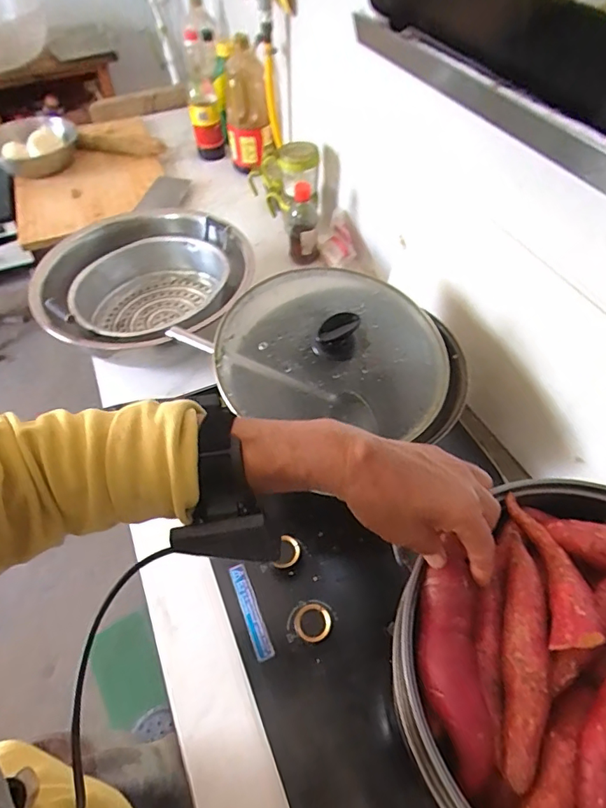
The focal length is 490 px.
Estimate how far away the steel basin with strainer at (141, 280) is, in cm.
91.6
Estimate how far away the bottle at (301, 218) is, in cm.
101.9
